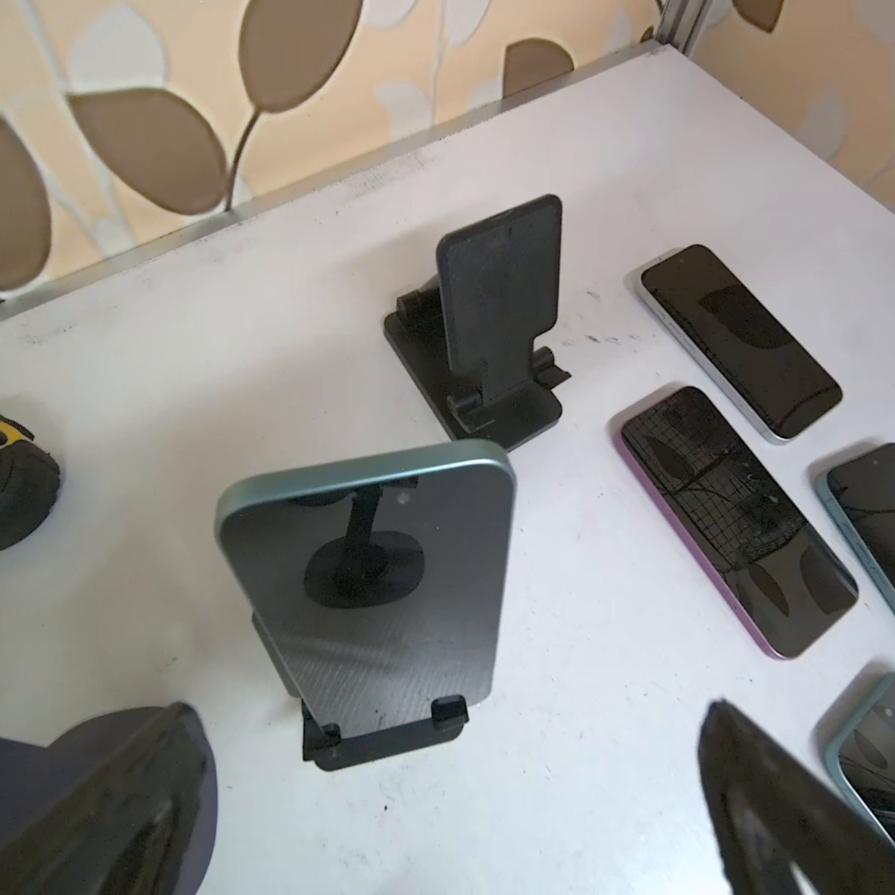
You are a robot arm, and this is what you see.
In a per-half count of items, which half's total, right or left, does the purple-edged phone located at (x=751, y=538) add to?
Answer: Right
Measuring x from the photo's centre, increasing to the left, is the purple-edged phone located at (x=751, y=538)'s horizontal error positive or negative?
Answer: Negative
